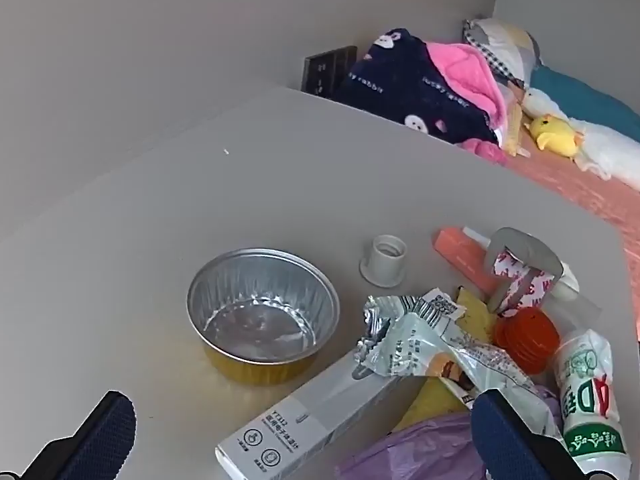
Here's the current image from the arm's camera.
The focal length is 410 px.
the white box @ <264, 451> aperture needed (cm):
2.9
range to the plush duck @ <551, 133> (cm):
123.0
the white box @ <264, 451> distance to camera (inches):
6.6
